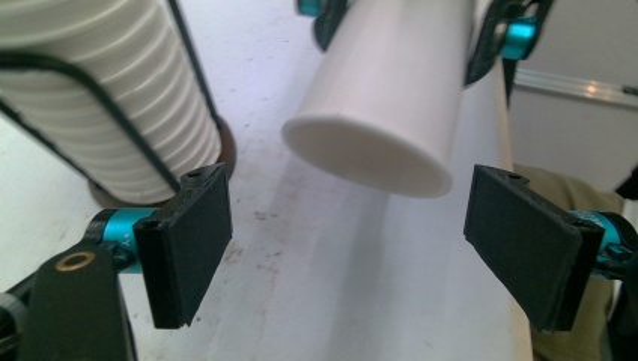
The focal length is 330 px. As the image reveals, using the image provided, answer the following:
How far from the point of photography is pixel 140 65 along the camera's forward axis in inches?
5.96

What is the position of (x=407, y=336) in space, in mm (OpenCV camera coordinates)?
(50, 89, 186)

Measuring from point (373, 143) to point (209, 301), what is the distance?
14.9cm

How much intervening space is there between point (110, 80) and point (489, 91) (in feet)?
0.914

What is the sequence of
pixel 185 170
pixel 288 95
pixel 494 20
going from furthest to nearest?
pixel 288 95 → pixel 185 170 → pixel 494 20

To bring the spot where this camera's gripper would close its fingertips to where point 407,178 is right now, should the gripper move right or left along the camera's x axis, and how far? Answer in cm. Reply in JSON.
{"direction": "right", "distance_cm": 2.5}

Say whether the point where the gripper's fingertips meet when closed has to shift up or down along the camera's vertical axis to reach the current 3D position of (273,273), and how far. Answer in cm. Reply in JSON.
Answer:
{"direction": "down", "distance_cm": 5.1}

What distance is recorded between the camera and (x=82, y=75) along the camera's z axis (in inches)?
5.19

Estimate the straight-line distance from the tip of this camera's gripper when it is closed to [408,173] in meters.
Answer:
0.029

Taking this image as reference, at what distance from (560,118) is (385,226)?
3.240 ft

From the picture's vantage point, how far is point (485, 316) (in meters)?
0.190

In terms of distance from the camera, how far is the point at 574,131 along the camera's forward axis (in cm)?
91.0

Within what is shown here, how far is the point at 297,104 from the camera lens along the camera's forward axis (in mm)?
281

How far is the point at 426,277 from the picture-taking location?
0.202 m

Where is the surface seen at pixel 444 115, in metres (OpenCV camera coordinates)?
(0.046, -0.024, 0.119)

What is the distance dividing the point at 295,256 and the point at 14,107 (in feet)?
0.546

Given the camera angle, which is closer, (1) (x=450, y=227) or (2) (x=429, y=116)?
(2) (x=429, y=116)

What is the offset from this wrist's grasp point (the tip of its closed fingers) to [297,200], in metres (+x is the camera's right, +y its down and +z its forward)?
(-0.025, 0.007, 0.119)

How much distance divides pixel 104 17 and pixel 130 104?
4.0 cm

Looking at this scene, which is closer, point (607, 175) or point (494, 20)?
point (494, 20)

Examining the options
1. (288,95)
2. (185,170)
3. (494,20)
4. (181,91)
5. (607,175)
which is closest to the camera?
(494,20)

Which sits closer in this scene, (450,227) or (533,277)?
(533,277)

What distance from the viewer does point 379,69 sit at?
11.6 cm

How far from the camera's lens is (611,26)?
847mm

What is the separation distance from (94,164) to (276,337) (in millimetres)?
144

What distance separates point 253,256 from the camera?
21.3 centimetres

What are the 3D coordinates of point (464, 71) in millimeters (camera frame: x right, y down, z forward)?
(62, -47, 140)
